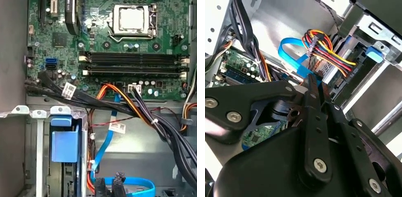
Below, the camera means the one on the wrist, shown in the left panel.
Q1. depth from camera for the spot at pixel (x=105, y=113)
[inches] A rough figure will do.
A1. 13in

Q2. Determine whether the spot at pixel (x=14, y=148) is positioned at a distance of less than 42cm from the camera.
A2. yes

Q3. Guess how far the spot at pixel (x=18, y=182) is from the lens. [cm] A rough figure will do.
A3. 29cm

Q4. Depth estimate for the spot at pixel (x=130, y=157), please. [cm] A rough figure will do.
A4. 33cm

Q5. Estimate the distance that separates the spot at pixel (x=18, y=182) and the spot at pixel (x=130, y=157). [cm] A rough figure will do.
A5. 17cm

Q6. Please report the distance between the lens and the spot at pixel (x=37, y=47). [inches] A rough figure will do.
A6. 12in

